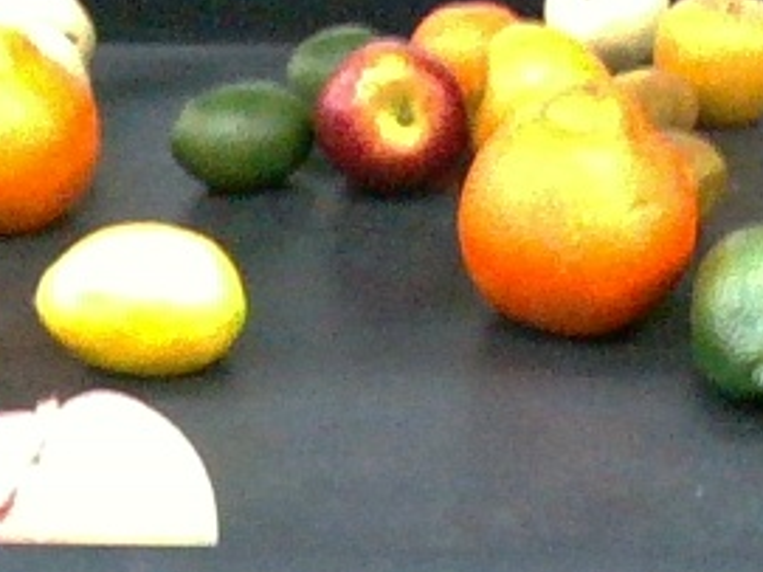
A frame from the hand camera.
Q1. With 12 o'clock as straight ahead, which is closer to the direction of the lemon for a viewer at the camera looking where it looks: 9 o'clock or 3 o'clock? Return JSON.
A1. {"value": "9 o'clock"}

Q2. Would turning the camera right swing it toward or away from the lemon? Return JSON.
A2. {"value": "away from"}

